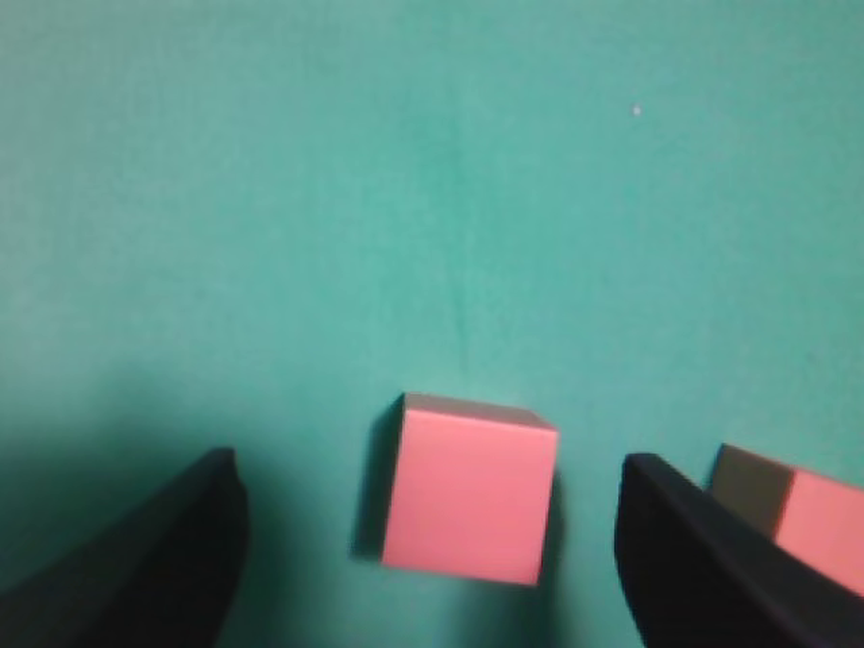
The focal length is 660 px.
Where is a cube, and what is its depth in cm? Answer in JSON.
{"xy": [475, 462], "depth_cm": 12.7}
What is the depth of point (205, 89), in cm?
15.3
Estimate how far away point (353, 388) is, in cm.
15.4
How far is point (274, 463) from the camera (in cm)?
15.4
